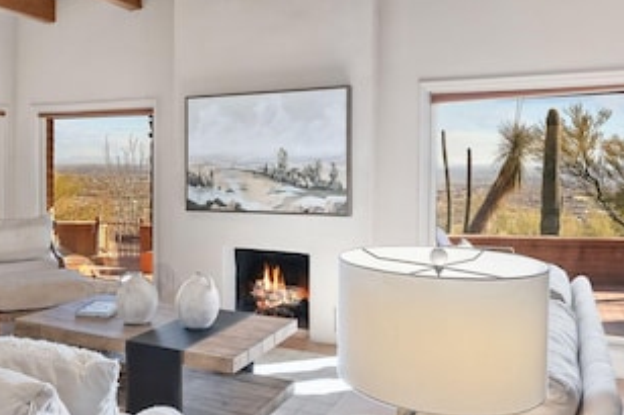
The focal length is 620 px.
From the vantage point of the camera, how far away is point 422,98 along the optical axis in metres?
4.65

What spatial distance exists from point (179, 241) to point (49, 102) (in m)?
2.27

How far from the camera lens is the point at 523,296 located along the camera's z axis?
4.37 ft

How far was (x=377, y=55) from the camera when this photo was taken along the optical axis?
467cm

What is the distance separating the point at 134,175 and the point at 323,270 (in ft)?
7.85

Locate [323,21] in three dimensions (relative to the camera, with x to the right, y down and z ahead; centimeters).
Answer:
(7, -143, 467)

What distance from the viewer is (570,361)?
216 centimetres

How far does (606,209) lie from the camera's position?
184 inches

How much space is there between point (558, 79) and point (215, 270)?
292 cm

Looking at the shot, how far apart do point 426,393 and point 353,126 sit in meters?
3.45

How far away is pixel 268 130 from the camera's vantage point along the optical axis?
4853 millimetres

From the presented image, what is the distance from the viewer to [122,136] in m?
6.09

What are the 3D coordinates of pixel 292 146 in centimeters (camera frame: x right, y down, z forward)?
(-17, -48, 478)

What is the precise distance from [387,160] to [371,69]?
694 millimetres

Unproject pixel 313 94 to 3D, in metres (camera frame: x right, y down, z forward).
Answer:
(-0.01, -0.87, 4.68)

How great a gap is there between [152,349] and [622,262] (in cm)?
335

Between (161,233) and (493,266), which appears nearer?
(493,266)

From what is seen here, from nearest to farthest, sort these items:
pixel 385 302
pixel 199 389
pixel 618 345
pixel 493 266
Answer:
pixel 385 302, pixel 493 266, pixel 199 389, pixel 618 345

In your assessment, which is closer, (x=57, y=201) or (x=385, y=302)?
(x=385, y=302)

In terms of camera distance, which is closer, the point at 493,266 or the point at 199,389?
the point at 493,266

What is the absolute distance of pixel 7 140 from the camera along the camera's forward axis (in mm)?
6259

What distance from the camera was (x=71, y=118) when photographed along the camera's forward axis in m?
6.20

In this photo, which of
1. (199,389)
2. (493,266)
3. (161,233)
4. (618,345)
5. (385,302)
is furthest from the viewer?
(161,233)
